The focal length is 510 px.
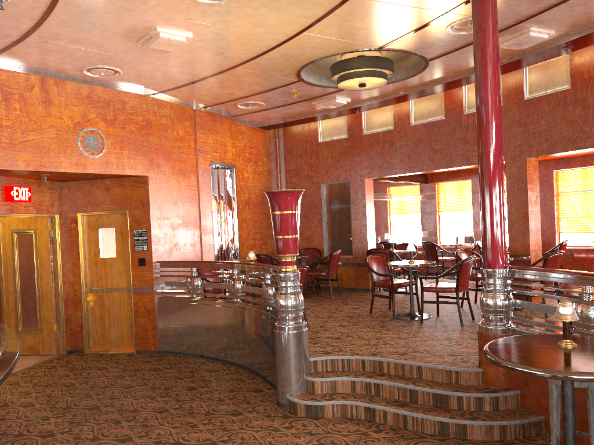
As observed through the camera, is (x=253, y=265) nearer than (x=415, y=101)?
Yes

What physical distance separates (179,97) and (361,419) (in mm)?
5182

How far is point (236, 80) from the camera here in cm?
670

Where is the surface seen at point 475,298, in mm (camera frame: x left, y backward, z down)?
(-2623, -7564, 1017)

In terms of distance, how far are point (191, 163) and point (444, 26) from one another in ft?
14.0

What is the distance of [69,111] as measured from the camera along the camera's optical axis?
6208 millimetres

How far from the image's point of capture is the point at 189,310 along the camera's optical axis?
681cm

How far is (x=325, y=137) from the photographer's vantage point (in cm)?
987

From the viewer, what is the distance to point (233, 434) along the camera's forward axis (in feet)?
13.9

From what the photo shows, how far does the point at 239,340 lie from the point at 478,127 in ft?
11.8

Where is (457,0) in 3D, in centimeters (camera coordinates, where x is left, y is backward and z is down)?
(-141, -452, -202)

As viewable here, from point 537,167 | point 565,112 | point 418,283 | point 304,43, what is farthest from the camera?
point 418,283

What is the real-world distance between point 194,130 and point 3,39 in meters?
3.30

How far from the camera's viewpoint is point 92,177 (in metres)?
6.84

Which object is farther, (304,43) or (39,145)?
(39,145)

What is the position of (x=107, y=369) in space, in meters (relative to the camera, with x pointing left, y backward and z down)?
(2.36, -6.38, 1.74)

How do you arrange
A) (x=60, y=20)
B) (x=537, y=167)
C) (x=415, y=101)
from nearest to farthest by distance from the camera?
(x=60, y=20) < (x=537, y=167) < (x=415, y=101)

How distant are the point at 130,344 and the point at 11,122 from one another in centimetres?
330

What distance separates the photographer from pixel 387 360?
480 cm

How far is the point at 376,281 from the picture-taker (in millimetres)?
7111

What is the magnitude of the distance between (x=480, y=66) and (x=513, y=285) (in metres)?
4.00

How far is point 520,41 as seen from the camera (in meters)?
5.47
